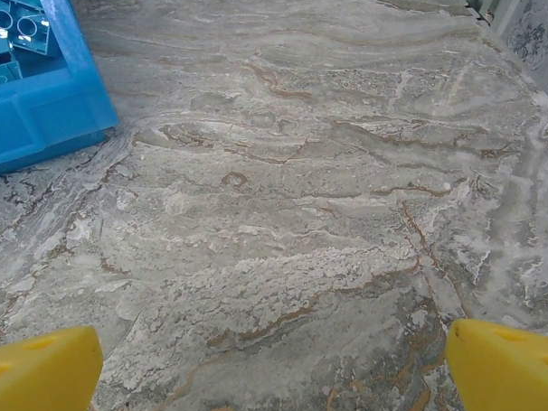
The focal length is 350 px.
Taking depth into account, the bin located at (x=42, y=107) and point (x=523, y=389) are 21.3 centimeters apart.
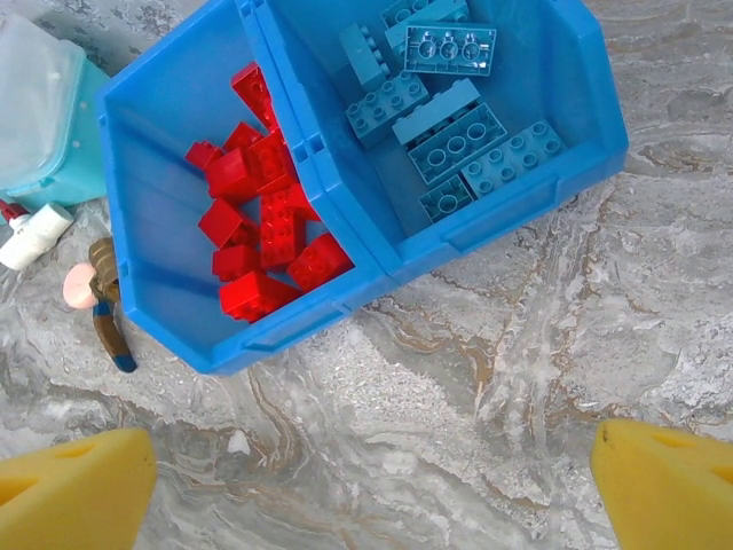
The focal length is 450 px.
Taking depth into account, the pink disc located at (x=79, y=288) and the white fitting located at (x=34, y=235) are 10.4 centimeters apart.
